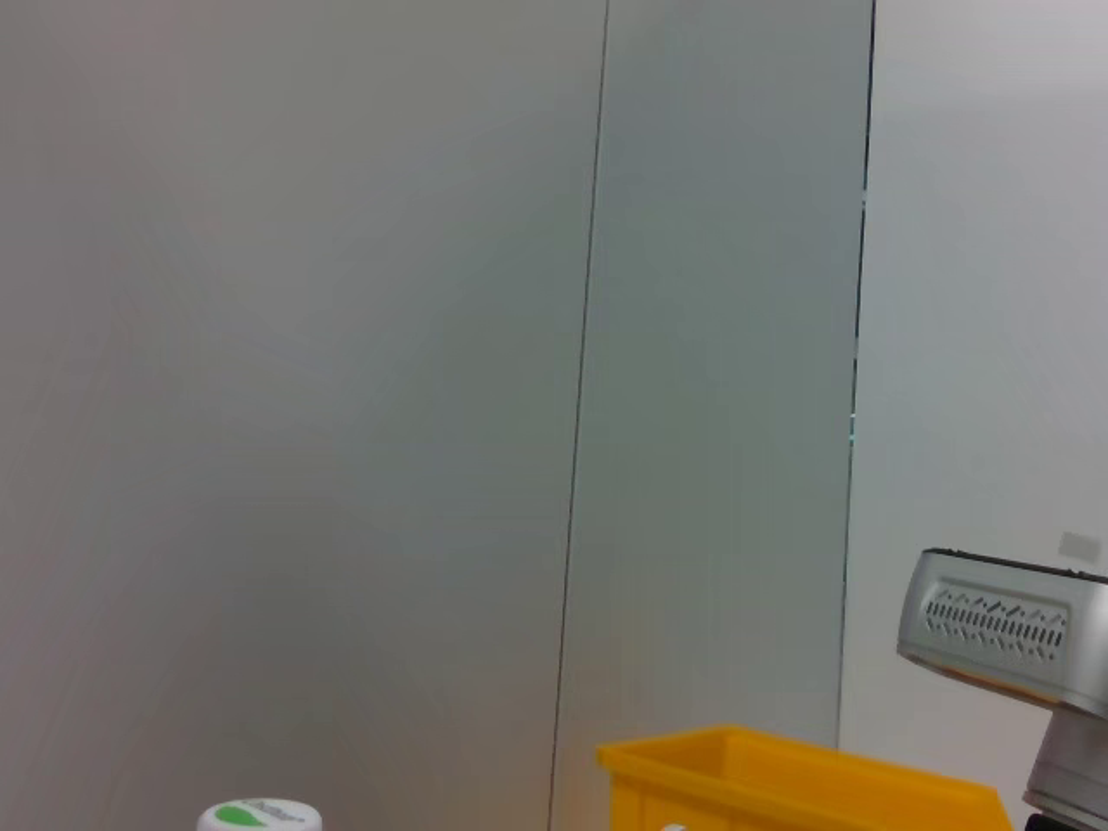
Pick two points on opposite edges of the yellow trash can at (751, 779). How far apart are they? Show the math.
True size ≈ 19.8 cm
Edges: (613, 779), (954, 779)
Size in the image = 954 − 613 = 341 px
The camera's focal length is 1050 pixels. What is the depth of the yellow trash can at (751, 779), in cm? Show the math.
Depth = focal length × true size ÷ size in the image = 1050 × 19.8 ÷ 341 = 61.0 cm
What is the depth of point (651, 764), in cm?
60.5
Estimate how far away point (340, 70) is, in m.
0.554
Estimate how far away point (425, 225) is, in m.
0.597
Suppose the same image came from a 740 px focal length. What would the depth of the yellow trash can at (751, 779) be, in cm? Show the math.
Depth = focal length × true size ÷ size in the image = 740 × 19.8 ÷ 341 = 43.0 cm
